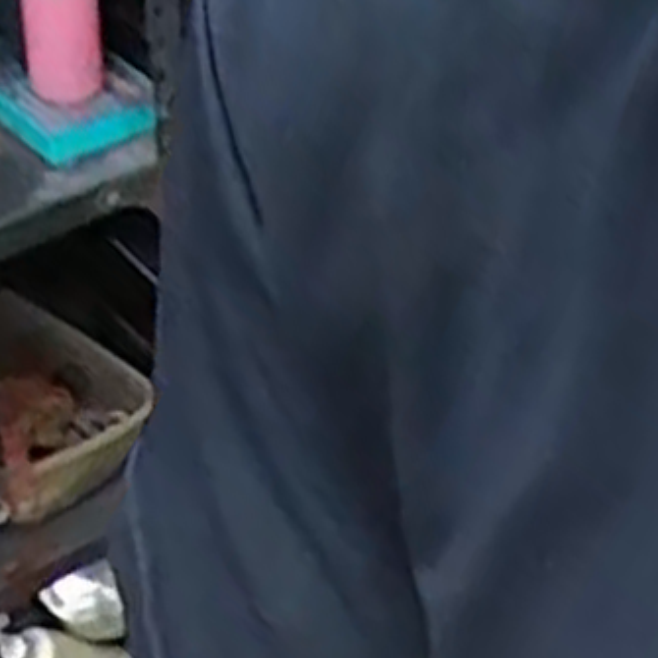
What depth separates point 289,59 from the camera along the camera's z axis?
0.272 m

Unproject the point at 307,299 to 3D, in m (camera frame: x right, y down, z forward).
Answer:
(-0.004, -0.005, 0.276)

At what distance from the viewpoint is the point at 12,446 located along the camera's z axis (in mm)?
1191

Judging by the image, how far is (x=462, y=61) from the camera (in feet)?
0.827

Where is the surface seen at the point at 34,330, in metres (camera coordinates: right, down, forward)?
(-0.271, 0.002, 1.428)

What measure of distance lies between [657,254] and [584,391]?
2.5 centimetres

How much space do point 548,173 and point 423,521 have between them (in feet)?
0.224

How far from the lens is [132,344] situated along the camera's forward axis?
1402mm

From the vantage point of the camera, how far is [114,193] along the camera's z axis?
111.5 cm

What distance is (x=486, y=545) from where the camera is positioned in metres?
0.256

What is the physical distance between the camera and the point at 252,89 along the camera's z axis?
0.916 ft

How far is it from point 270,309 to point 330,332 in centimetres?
1.6

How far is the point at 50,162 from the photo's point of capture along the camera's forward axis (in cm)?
108.0

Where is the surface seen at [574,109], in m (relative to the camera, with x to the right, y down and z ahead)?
(0.037, -0.033, 0.240)

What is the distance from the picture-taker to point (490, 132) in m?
0.250

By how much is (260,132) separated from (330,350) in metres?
0.040
